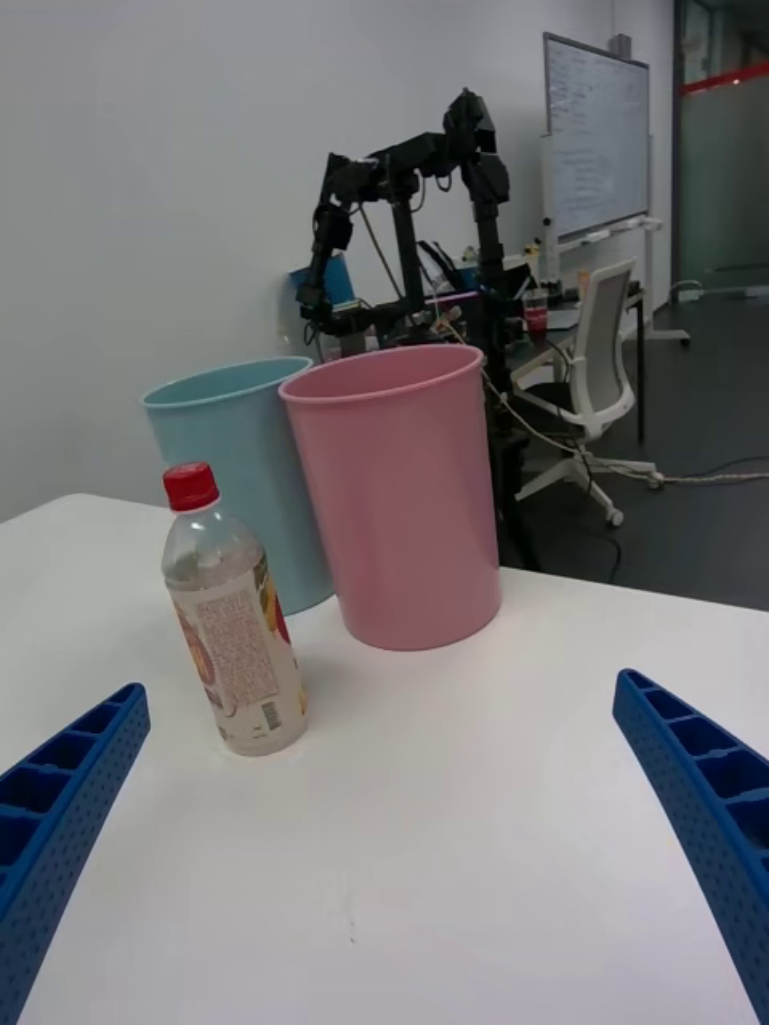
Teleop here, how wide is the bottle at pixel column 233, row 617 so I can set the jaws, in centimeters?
6.6 centimeters
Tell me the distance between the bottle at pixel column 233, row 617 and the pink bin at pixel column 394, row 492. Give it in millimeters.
147 millimeters
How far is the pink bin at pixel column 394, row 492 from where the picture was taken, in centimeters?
46.4 centimeters
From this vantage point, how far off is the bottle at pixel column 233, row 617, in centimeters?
40.4 centimeters
